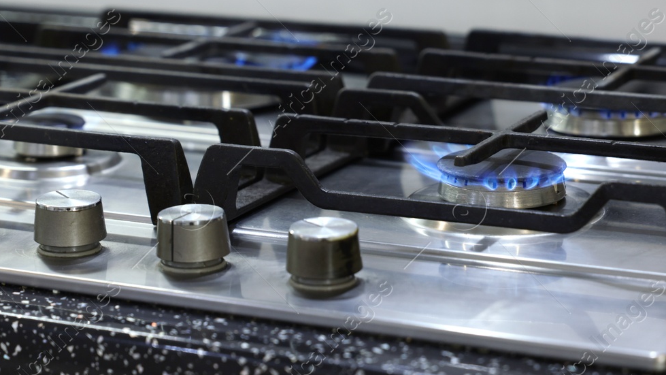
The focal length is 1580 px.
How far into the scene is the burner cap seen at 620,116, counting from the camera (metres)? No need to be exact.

0.95 m.

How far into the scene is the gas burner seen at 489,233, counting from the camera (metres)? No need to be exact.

0.79 m.

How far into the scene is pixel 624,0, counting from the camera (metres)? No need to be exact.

1.09 m.

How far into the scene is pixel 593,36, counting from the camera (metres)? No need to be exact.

1.10 m.

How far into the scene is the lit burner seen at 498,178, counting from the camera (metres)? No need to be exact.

0.81 m.

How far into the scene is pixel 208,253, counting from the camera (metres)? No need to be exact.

0.73 m.

